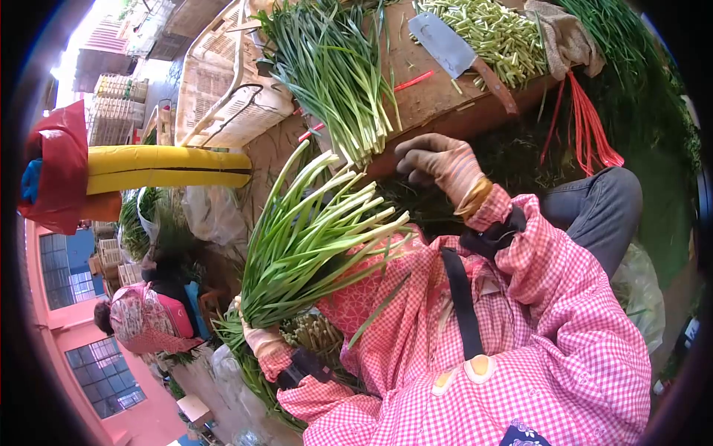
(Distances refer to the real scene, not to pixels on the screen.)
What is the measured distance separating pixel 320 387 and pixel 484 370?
0.822ft

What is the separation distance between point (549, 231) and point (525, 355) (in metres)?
0.15

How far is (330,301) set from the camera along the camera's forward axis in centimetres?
33.5

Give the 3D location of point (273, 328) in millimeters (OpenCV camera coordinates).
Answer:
(-162, 188, 355)

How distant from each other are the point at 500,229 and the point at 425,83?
0.31 m

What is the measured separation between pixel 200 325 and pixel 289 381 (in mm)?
1005

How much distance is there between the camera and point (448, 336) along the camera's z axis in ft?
0.91

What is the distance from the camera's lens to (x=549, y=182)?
0.56 metres

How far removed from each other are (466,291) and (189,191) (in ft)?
3.74

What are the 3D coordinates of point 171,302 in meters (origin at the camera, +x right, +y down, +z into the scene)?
(-0.929, 0.379, 0.756)

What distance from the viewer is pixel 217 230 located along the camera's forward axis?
93.7 centimetres

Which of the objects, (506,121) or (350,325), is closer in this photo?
(350,325)

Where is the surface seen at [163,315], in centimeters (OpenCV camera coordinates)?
(-95.6, 44.1, 70.5)

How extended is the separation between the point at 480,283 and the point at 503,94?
12.53 inches

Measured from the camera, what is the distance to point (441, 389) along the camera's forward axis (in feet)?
0.60

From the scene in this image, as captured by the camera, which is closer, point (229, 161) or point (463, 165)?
point (463, 165)

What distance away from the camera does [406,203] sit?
0.60 m

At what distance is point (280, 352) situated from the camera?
316mm

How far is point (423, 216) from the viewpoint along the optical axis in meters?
0.58

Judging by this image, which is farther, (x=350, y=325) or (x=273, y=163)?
(x=273, y=163)

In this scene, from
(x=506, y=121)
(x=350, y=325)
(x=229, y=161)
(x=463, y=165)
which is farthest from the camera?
(x=229, y=161)

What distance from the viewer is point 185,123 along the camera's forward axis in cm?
67.8

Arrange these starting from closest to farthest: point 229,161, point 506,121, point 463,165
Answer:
point 463,165
point 506,121
point 229,161
